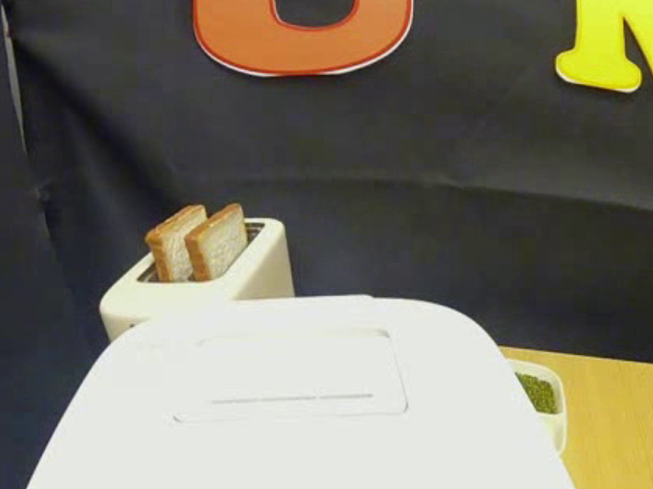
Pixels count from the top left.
Operator: Is the distance from the camera to the point at x=455, y=248 smaller than the distance from the camera to the point at x=522, y=61?
Robot: no
Operator: camera to the point at x=491, y=267 distance pls
(in mm) Leave out the unit.
Robot: 586
Operator: If I'm looking through this camera, how far away is the point at x=222, y=16, in mm? Leave out the unit.
Robot: 535
Operator: Which is farther out, the point at x=198, y=265 or the point at x=173, y=161?
Robot: point at x=173, y=161
Operator: What's the depth to the point at x=307, y=42, in mm? Leave out the unit.
Robot: 535
Operator: Based on this photo, what's the distance between the point at x=455, y=248 and the point at x=173, y=161, in mm? Leave out the unit.
Robot: 364
